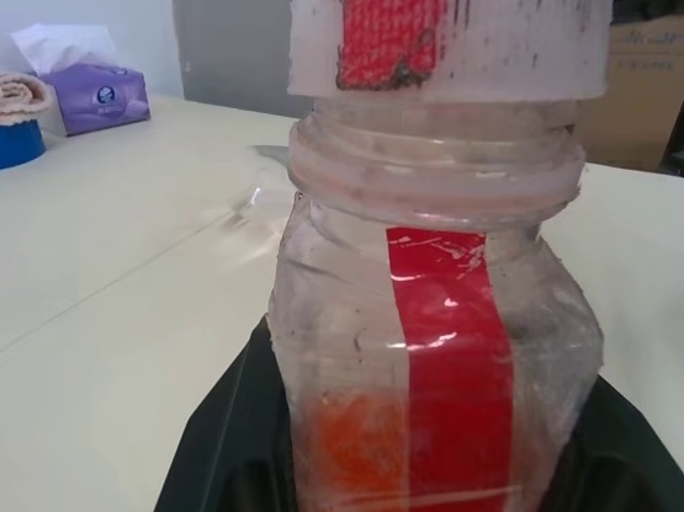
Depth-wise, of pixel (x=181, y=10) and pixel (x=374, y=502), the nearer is pixel (x=374, y=502).
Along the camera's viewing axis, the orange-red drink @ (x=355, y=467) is 6 cm out.
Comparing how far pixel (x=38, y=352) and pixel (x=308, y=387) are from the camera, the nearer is pixel (x=308, y=387).
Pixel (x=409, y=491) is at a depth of 6 cm.
